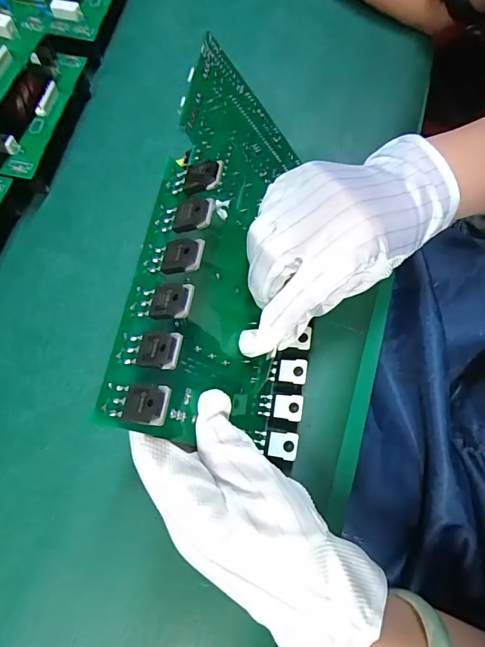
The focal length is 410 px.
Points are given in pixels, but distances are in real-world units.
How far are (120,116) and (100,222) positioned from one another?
0.102 metres

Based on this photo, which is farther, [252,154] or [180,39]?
[180,39]

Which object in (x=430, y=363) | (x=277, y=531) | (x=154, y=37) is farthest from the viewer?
(x=154, y=37)

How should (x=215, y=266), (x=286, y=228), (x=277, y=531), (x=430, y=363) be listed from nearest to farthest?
(x=277, y=531) < (x=286, y=228) < (x=215, y=266) < (x=430, y=363)

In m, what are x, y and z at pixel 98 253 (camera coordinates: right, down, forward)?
(-0.108, -0.052, 0.307)

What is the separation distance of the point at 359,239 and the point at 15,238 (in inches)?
9.89

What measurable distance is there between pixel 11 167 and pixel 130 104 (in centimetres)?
11.8

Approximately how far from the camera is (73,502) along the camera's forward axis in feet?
0.801

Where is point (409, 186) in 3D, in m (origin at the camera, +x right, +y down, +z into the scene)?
(0.098, -0.080, 0.239)

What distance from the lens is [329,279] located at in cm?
21.9

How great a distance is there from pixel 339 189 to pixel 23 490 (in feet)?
0.826

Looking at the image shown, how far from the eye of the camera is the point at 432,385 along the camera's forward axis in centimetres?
32.5

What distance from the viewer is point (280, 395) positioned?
25.6 cm

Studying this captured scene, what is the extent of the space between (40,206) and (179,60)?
0.624 ft

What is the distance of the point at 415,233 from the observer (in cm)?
23.9

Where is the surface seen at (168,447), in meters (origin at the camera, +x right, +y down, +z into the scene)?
(-0.035, 0.058, 0.191)

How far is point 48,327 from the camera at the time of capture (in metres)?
0.287

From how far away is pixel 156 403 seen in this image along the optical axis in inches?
6.40

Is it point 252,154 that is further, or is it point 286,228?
point 252,154

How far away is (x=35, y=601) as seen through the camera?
22.7 cm

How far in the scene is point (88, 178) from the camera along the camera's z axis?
1.072 ft

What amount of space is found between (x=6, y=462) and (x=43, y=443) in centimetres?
2.3

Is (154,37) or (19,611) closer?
(19,611)
